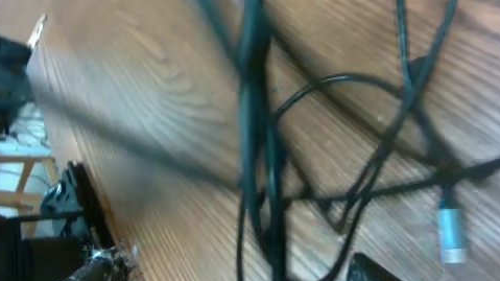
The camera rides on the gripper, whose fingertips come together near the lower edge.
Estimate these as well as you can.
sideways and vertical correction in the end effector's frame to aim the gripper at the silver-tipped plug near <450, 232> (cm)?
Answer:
11.2 centimetres right and 4.7 centimetres down
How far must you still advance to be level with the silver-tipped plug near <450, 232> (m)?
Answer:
0.074 metres
